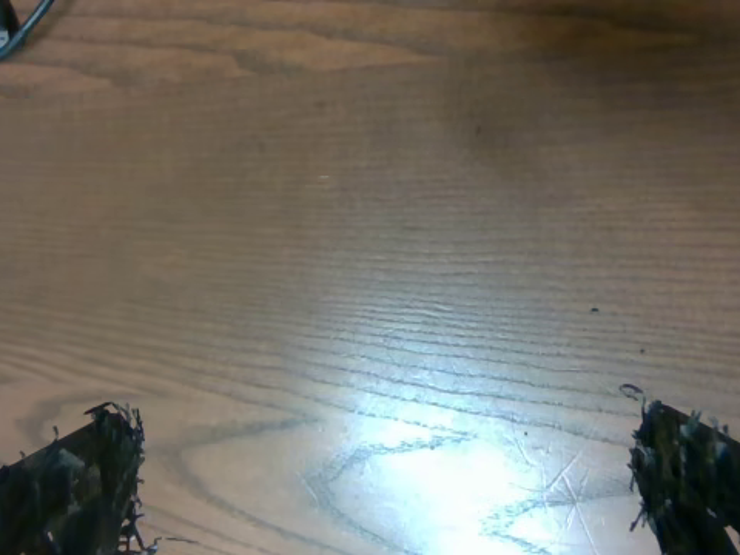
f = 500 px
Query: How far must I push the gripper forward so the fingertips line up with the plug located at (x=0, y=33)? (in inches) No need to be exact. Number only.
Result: 10
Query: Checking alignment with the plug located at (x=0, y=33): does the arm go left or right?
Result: left
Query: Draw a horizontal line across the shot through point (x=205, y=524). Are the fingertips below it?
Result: no
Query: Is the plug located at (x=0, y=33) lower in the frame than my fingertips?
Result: no
